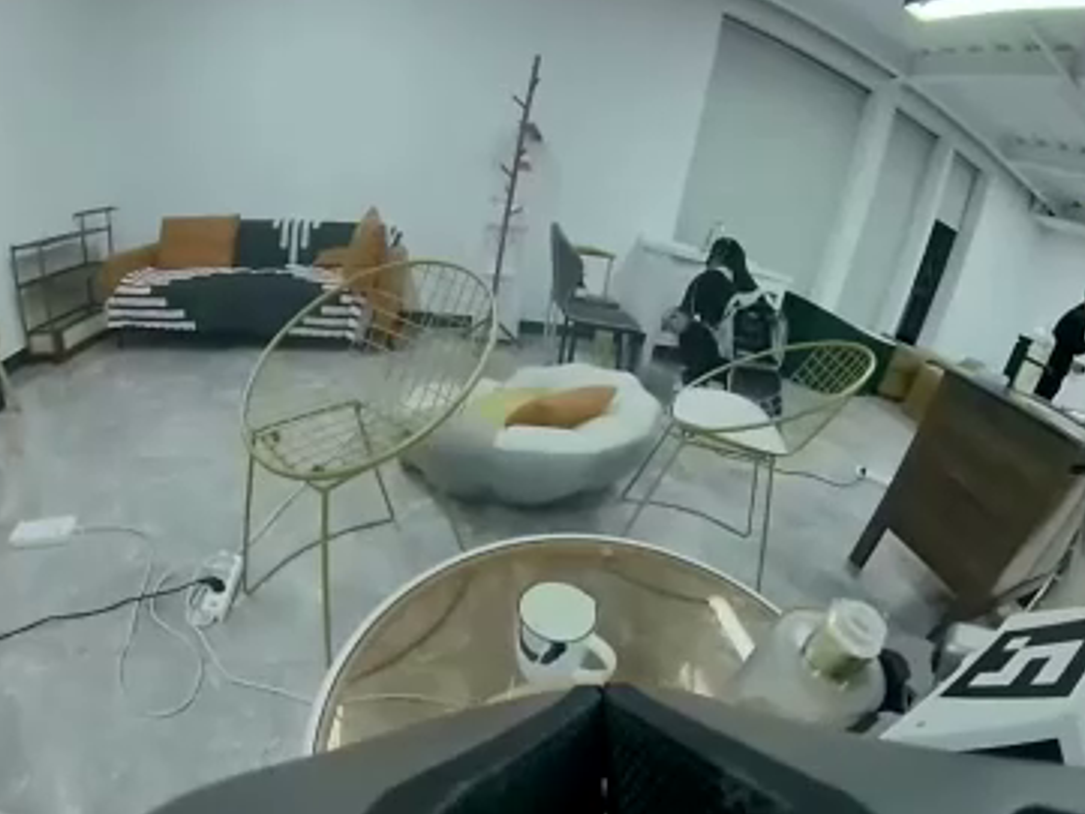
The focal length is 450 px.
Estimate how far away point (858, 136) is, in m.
3.041
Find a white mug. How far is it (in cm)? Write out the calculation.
Location: (557, 647)
Edges: (518, 633), (596, 633)
Span in the image = 596 - 518 = 78 px
True span: about 7.1 cm
Depth = focal length * true span / span in the image = 450 * 7.1 / 78 = 41.0 cm
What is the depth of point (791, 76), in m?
2.666
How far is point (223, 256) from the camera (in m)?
2.126
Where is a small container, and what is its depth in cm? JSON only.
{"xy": [819, 662], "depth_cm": 19.9}
